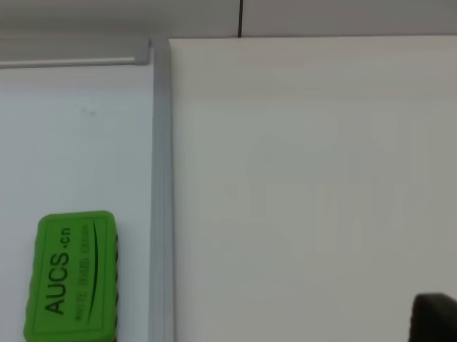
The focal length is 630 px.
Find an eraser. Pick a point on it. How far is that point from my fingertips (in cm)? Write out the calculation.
Where the fingertips would meet: at (186, 327), depth ≈ 12.0 cm
Eraser: at (72, 283), depth ≈ 42.4 cm
Ahead = object depth - fingertip depth = 42.4 - 12.0 = 30.4 cm
Right of the fingertips ≈ -7.0 cm
Down from the fingertips ≈ 4.6 cm
Total distance = √(ahead² + right² + down²) = √(30.4² + (-7.0)² + 4.6²) = 31.5 cm
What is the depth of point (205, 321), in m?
0.432
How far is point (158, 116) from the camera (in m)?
0.577
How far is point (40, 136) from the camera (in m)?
0.562
